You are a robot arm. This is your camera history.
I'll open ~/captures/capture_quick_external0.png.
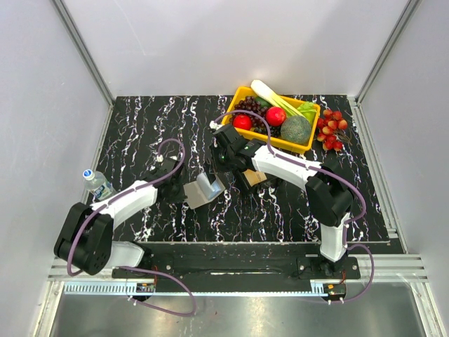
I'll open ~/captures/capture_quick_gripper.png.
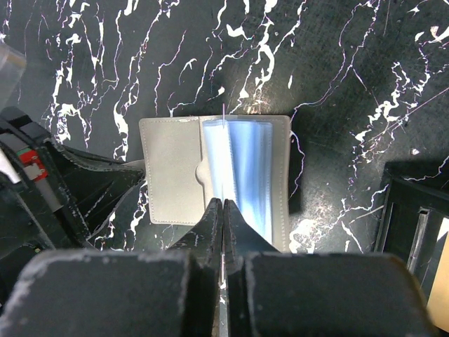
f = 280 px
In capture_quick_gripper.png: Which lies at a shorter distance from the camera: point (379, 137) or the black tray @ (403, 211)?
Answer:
black tray @ (403, 211)
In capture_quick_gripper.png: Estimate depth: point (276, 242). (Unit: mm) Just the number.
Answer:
242
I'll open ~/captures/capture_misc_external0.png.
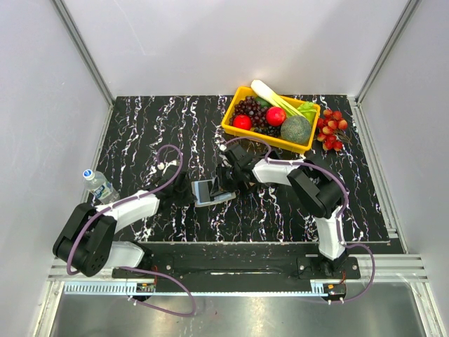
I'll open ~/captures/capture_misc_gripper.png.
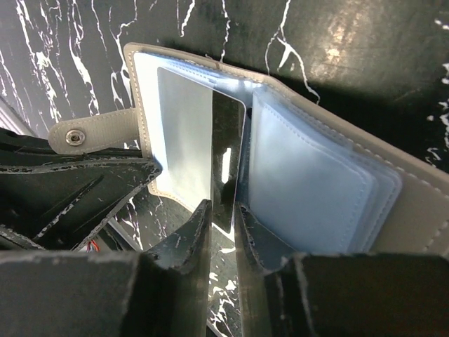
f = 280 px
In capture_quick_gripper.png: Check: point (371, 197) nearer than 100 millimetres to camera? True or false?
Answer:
False
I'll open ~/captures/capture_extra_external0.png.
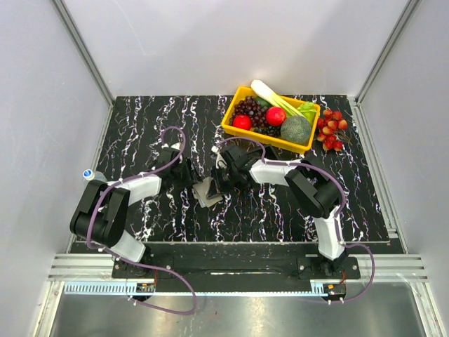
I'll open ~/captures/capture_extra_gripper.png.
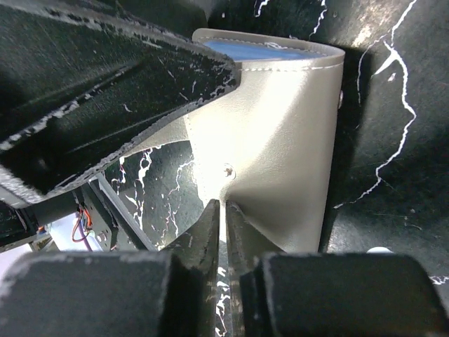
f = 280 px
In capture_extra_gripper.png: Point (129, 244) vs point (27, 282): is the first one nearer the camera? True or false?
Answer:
False
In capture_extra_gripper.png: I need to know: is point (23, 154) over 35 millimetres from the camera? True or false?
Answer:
True
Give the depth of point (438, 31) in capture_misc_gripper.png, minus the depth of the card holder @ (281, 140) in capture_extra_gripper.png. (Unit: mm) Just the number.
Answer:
-34
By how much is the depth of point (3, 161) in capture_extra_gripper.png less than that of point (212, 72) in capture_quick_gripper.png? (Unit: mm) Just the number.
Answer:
159
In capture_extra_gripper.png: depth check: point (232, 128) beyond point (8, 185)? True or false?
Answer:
True
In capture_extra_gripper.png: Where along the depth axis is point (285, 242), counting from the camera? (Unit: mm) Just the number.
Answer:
131
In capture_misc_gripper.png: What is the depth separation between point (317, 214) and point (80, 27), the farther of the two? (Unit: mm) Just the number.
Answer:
92
